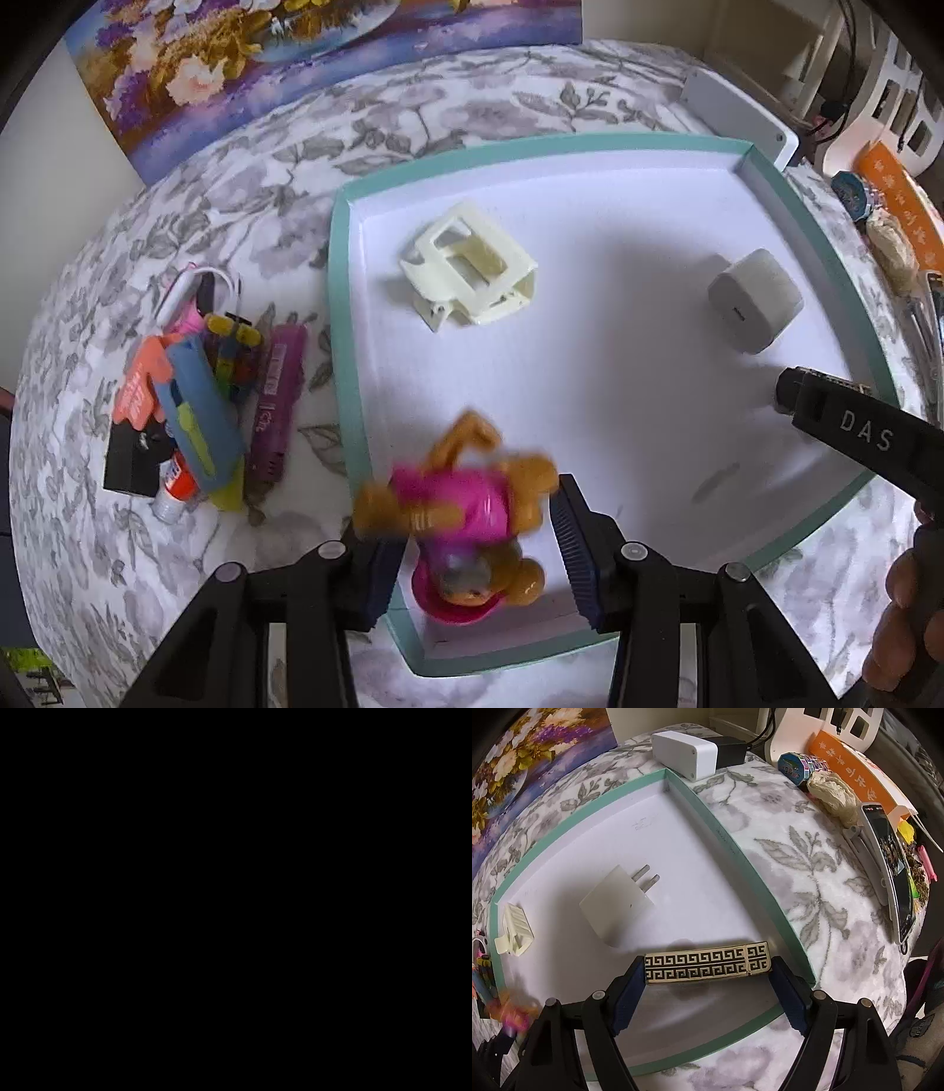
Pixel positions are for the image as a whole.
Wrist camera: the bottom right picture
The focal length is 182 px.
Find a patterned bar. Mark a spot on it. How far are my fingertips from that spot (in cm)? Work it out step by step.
Where the fingertips would meet: pixel (708, 960), depth ≈ 12.9 cm
Patterned bar: pixel (706, 962), depth ≈ 10.9 cm
Forward = object depth - fingertip depth = 10.9 - 12.9 = -2.0 cm
Right of the fingertips ≈ -0.1 cm
Down from the fingertips ≈ -0.4 cm
Distance = sqrt(forward^2 + right^2 + down^2) = sqrt((-2.0)^2 + (-0.1)^2 + (-0.4)^2) = 2.0 cm
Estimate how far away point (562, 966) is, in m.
0.119
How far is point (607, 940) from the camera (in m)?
0.102
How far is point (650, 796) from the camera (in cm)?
16.5
